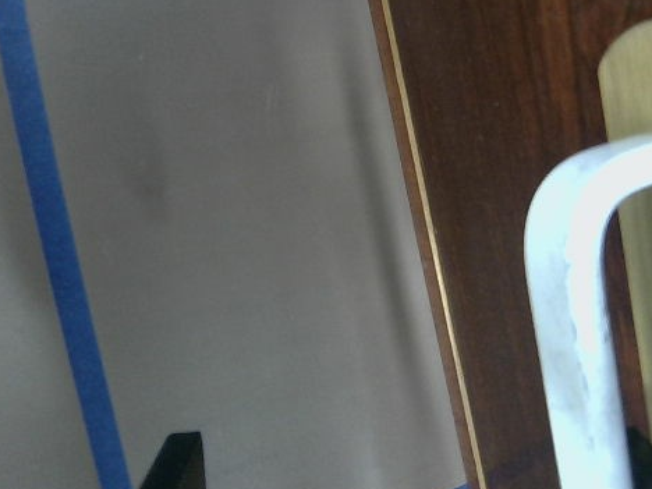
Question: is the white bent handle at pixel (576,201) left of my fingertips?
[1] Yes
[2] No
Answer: 2

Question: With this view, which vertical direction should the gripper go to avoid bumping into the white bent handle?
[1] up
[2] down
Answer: 2

